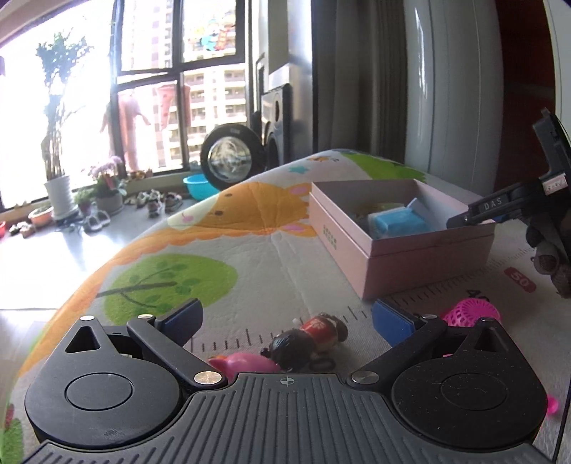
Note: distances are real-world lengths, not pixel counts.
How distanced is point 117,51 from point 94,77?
34.0cm

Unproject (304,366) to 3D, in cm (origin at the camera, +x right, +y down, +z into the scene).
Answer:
(1.3, 9.7, 18.2)

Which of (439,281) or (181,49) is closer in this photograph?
(439,281)

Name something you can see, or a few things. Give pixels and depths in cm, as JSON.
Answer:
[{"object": "small doll", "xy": [311, 339], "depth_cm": 18.2}, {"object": "pink lattice ball", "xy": [471, 311], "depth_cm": 18.3}, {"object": "bench", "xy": [250, 257], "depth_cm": 33.5}, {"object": "pink toy", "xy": [246, 364], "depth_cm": 14.3}]

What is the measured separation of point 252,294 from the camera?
269 millimetres

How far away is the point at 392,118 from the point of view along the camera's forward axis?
2.541 ft

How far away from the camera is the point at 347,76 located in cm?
75.9

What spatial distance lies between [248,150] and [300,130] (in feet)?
2.483

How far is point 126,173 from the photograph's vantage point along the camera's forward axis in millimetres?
2225

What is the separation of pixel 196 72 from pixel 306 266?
97.13 inches

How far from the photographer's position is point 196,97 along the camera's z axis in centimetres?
215.3

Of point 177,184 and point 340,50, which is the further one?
point 177,184

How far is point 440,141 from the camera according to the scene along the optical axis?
625mm

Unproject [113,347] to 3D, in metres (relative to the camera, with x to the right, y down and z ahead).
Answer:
(-0.055, 0.036, 0.066)

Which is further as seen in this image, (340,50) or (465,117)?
(340,50)

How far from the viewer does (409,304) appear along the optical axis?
0.801 feet

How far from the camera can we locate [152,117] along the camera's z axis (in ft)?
7.087

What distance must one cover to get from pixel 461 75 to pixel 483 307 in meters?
0.658
